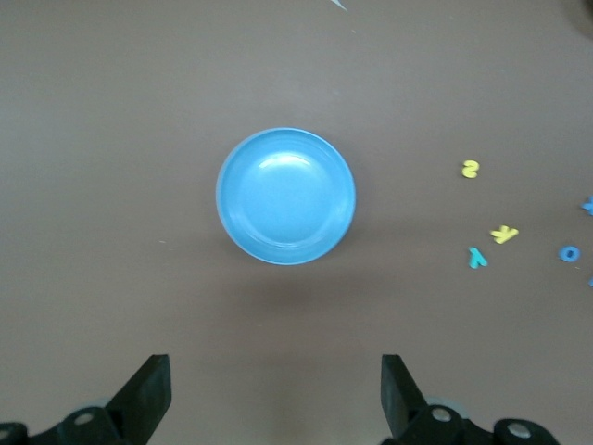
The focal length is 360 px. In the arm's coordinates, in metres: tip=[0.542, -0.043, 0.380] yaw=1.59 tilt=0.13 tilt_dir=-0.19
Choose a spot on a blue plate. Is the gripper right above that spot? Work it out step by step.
Blue plate: pixel (284, 187)
Spot straight below the gripper: (299, 212)
Error right in the picture ≈ -0.021 m
Error up in the picture ≈ 0.036 m
Picture right, in the arm's axes = (cos(yaw), sin(yaw)) = (cos(1.59), sin(1.59)) = (-0.019, 1.000)
Picture up, in the arm's axes = (-sin(yaw), cos(yaw)) = (-1.000, -0.019)
Move = error right × picture right + error up × picture up = -0.021 × (-0.019, 1.000) + 0.036 × (-1.000, -0.019) = (-0.036, -0.022) m
New position = tip + move = (0.542, -0.043) + (-0.036, -0.022) = (0.506, -0.065) m
Length of the move = √((-0.036)² + (-0.022)²) = 0.042 m
Lined up (within 0.02 m)? 0.042 ≥ 0.02, so no
